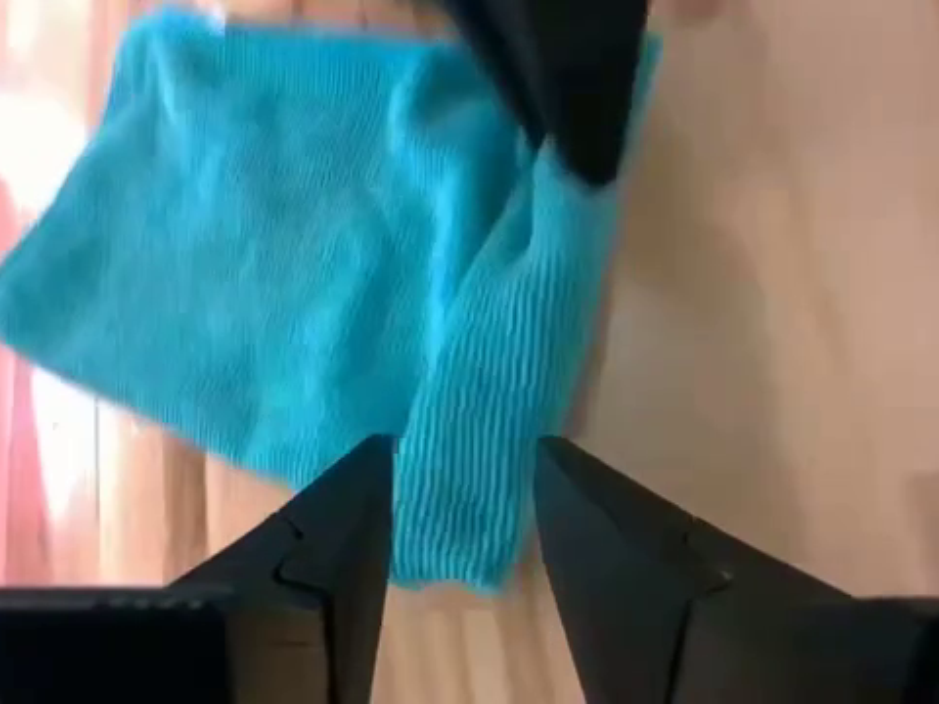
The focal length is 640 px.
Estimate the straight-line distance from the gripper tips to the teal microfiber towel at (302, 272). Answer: 0.106 m
